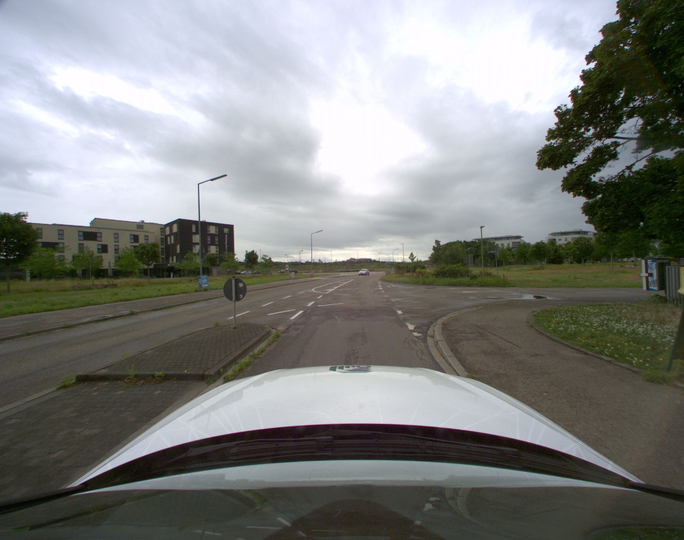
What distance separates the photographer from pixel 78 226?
209 ft

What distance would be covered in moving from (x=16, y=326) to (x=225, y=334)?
25.2 feet

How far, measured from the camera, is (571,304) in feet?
28.5

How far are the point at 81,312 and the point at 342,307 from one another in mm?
10510

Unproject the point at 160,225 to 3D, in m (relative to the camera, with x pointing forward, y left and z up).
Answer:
(78.08, 56.78, 13.13)

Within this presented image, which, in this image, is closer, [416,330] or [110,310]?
[416,330]

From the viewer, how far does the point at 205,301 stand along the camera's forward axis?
557 inches

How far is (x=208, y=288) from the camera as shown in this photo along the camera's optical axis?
2018 centimetres

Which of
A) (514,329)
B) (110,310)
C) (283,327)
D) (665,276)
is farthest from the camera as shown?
(110,310)

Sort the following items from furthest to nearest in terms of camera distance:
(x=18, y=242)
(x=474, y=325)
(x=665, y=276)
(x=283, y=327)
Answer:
(x=18, y=242), (x=665, y=276), (x=283, y=327), (x=474, y=325)

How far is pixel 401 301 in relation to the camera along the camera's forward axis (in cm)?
1244

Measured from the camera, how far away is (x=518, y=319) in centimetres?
687

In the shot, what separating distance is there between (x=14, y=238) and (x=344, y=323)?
93.2 feet

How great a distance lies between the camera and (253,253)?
181 feet

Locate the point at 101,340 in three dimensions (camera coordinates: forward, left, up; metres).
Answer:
(6.10, 5.85, -1.70)

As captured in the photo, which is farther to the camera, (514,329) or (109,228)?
(109,228)

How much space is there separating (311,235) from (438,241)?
23.0 m

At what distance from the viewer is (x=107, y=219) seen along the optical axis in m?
68.8

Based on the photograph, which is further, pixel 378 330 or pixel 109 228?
pixel 109 228

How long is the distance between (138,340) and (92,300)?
511 inches

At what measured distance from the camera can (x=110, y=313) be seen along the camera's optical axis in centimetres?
989

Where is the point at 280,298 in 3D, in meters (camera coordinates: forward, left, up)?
(14.76, 3.84, -1.69)

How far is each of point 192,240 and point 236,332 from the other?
79451 mm
